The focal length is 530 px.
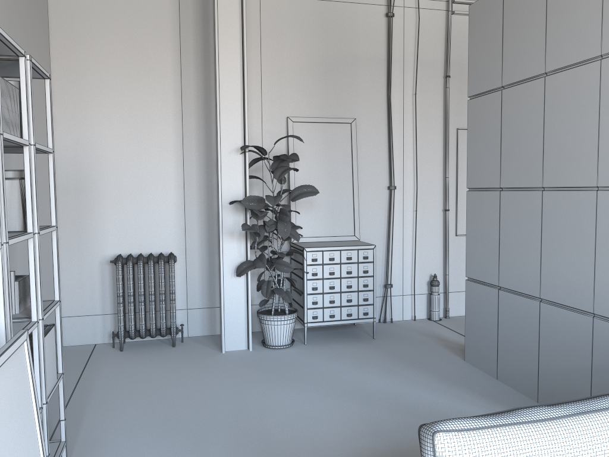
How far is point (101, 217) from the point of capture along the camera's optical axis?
18.3ft

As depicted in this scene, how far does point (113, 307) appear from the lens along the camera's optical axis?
5653 millimetres

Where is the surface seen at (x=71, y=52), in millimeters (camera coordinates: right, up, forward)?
(-2376, 1799, 5382)

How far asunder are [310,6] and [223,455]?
479cm

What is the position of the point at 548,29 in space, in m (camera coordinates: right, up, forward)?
(1.73, 1.41, 3.75)

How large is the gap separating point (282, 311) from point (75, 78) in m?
3.21

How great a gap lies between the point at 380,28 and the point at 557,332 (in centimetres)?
403

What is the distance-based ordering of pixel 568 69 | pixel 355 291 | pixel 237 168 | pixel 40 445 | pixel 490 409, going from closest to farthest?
pixel 40 445 < pixel 568 69 < pixel 490 409 < pixel 237 168 < pixel 355 291

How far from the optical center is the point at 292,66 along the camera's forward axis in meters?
5.96

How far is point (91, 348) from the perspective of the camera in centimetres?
546

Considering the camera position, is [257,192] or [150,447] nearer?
[150,447]

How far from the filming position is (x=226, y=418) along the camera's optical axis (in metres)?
3.77

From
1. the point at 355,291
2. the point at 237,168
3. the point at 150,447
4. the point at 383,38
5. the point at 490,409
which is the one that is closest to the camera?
the point at 150,447

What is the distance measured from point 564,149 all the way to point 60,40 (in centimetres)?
479

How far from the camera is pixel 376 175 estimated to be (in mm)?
6297

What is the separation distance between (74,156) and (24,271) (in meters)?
1.69

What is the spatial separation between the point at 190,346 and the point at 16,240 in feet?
11.6

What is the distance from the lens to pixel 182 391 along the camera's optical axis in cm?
428

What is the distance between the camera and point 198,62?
570 cm

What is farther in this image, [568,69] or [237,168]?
[237,168]

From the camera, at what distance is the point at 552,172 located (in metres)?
3.75

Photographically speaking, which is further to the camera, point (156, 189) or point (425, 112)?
point (425, 112)

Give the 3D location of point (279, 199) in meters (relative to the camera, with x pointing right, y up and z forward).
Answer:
(-0.22, 0.26, 4.69)
